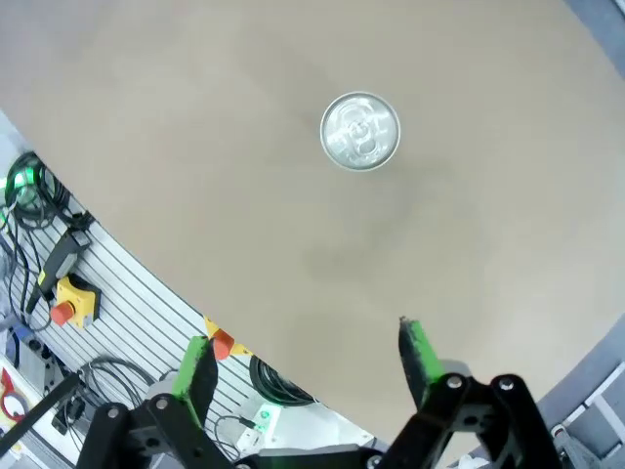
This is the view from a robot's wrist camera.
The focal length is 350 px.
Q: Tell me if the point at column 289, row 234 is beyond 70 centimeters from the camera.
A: No
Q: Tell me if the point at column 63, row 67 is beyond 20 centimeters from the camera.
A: Yes
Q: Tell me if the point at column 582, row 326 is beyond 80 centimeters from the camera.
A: No
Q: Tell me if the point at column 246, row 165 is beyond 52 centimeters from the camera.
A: No
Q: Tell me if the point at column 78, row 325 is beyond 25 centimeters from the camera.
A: Yes
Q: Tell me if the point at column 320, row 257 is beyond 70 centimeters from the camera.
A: No
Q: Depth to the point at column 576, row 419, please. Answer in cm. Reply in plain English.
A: The depth of the point at column 576, row 419 is 135.3 centimeters.
